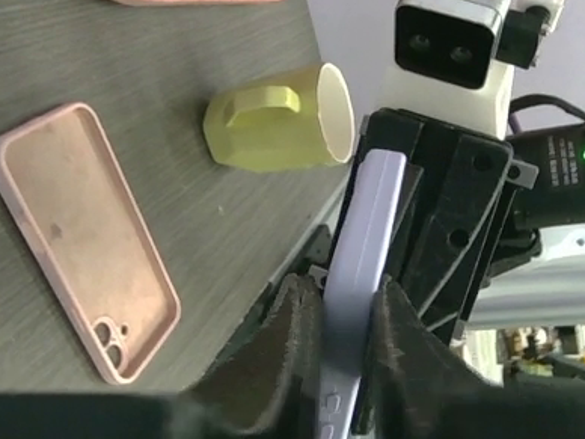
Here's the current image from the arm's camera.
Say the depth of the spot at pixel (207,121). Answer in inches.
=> I'd estimate 20 in.
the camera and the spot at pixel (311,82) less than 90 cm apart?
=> yes
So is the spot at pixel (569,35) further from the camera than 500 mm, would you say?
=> yes
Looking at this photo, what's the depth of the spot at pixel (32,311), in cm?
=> It's about 34 cm away.
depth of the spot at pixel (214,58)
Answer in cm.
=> Maybe 54 cm.
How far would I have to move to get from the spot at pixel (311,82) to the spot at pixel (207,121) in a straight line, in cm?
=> About 10 cm.
